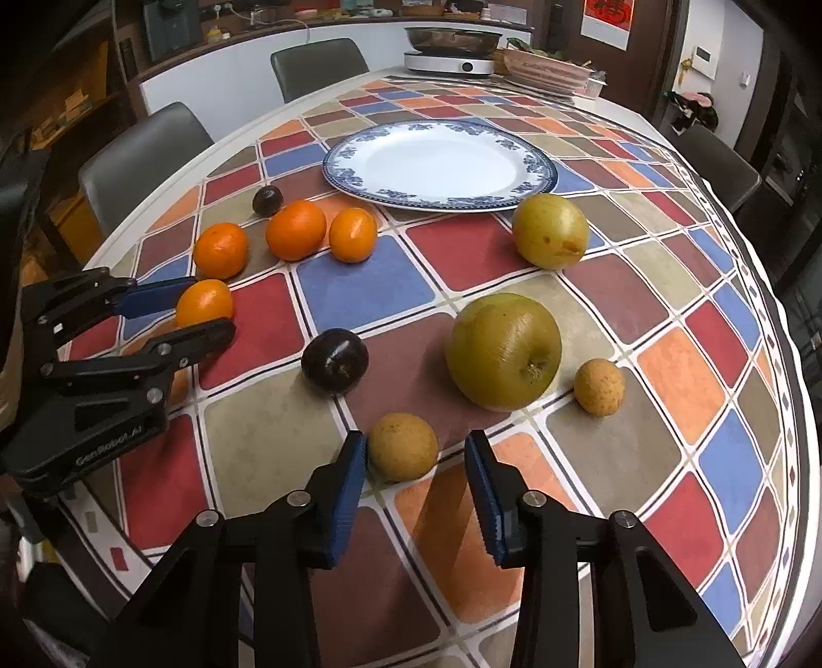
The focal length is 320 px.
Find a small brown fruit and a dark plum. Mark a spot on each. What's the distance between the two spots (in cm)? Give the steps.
Small brown fruit: at (402, 446), depth ~ 11.1 cm
Dark plum: at (335, 361), depth ~ 12.8 cm
Offset across the image ~ 4.1 cm
Depth offset = 12.8 - 11.1 = 1.7 cm
Distance = sqrt(offset across the image**2 + depth offset**2) = sqrt(4.1**2 + 1.7**2) = 4.4 cm
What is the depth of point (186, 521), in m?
0.107
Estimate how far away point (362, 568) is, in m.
0.105
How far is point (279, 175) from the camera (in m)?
0.263
